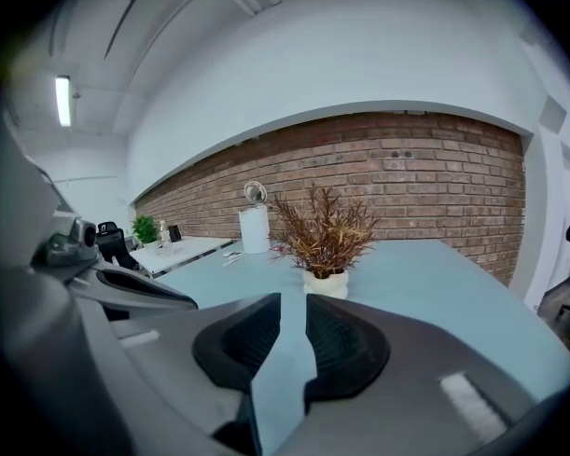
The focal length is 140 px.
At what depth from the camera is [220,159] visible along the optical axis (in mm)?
945

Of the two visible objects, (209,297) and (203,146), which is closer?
(209,297)

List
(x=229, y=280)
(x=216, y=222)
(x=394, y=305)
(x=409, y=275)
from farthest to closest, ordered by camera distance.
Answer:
(x=216, y=222), (x=229, y=280), (x=409, y=275), (x=394, y=305)

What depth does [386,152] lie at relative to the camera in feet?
1.767

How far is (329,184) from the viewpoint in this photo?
27.07 inches

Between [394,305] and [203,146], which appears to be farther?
[203,146]

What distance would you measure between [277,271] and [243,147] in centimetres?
82.4

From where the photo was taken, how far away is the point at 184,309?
9.4 cm

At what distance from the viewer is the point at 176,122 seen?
3.065 feet

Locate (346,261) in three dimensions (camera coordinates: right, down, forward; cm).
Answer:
(11.3, 6.2, 24.2)

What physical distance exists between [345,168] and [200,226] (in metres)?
1.248

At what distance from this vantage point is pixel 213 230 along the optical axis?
111.7 centimetres

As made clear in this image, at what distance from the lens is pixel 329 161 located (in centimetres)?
66.3

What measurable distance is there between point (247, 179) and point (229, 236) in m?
0.457

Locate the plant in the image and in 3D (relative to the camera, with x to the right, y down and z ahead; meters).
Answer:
(324, 236), at (0.067, 0.014, 0.235)

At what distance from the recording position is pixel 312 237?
0.243 m

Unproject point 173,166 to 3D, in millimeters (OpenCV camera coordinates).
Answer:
(-1005, -551, 1029)

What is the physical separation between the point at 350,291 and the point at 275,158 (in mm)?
763
